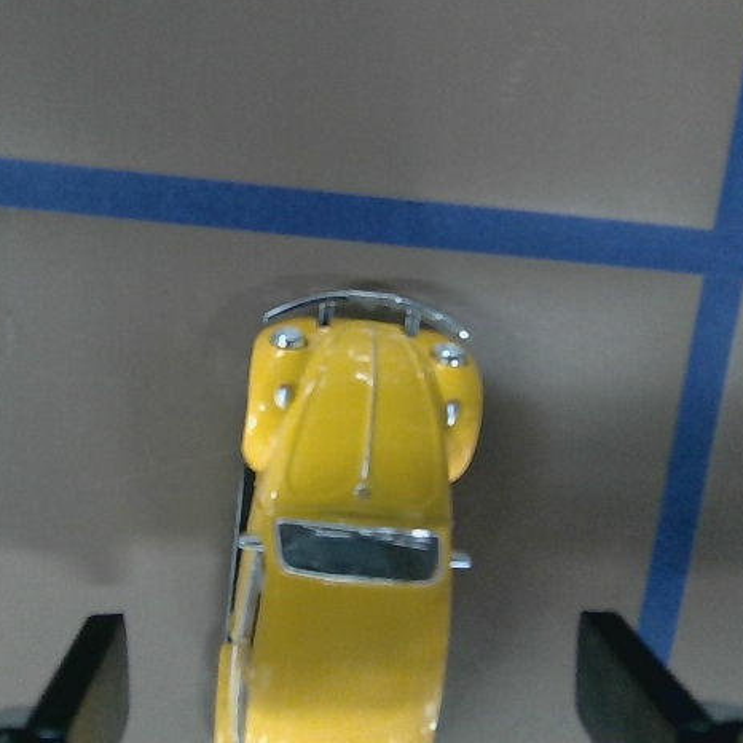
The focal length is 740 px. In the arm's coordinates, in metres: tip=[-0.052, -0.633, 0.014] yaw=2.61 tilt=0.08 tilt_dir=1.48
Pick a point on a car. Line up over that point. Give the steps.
Car: pixel (364, 412)
Where the gripper would land: (356, 628)
Error right in the image ≈ 0.001 m
Error up in the image ≈ 0.050 m
Image right, in the arm's axes = (cos(yaw), sin(yaw)) = (cos(2.61), sin(2.61)) = (-0.862, 0.507)
Image up, in the arm's axes = (-sin(yaw), cos(yaw)) = (-0.507, -0.862)
Move = error right × image right + error up × image up = 0.001 × (-0.862, 0.507) + 0.050 × (-0.507, -0.862) = (-0.026, -0.043) m
Target = tip + move = (-0.052, -0.633) + (-0.026, -0.043) = (-0.078, -0.676) m
Length of the move = √((-0.026)² + (-0.043)²) = 0.050 m
Lined up already (within 0.02 m)? 0.050 ≥ 0.02, so no
